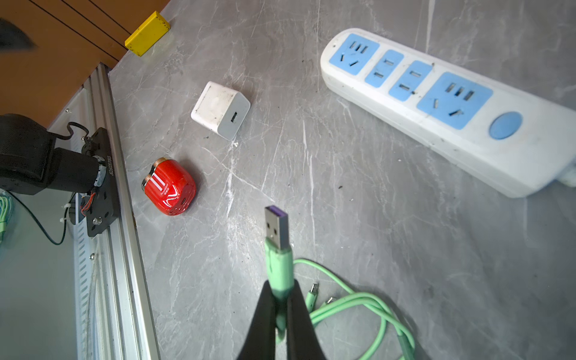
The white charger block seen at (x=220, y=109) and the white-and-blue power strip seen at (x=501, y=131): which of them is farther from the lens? The white charger block.
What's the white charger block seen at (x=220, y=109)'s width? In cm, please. Roughly 6.2 cm.
